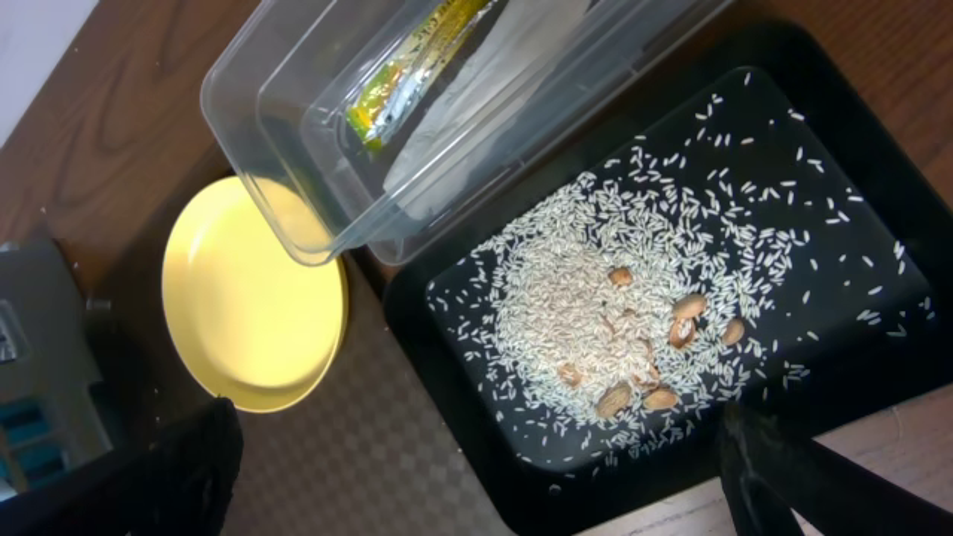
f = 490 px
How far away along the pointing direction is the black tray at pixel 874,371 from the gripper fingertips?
13.1 centimetres
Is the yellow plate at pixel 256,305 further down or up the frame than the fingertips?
up
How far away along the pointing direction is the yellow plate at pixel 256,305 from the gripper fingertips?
27.3 centimetres
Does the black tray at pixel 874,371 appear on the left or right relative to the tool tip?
right
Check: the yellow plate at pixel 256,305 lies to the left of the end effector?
yes
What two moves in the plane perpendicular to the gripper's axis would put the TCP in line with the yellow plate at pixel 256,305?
17.9 centimetres left, 12.3 centimetres down
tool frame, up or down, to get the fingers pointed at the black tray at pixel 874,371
down
